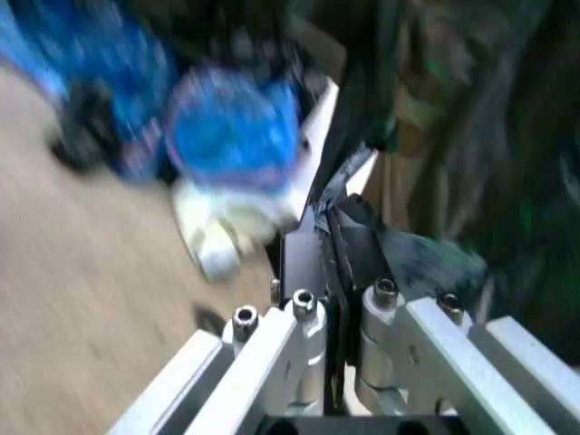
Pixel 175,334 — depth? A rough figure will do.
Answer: 42 centimeters
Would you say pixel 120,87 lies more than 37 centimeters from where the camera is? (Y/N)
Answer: Y
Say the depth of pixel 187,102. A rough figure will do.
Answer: 54 centimeters
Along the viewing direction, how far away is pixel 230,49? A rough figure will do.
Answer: 57 centimeters
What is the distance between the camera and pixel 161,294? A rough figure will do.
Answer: 44 centimeters
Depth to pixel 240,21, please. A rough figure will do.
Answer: 56 centimeters
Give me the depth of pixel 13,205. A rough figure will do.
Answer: 36 centimeters
